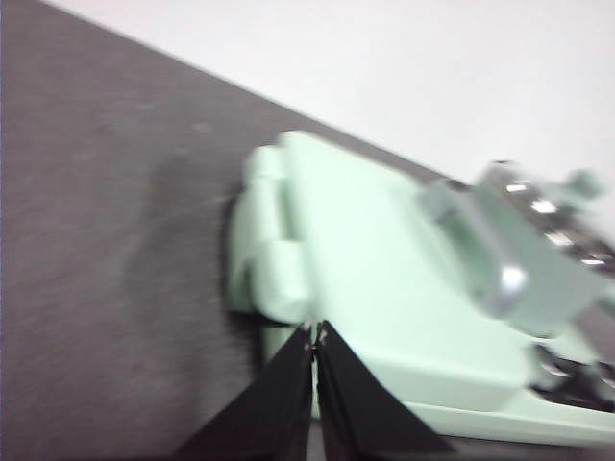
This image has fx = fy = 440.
- does the mint green griddle at (438, 280) fall within 10 centimetres of gripper tips
- No.
